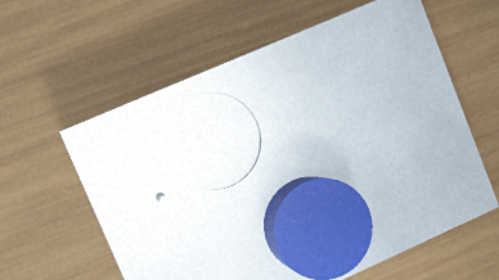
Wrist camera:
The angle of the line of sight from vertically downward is 13°.
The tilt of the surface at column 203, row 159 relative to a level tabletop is 0°.
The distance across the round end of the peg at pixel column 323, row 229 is 51 mm.
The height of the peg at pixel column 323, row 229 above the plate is 21 mm.
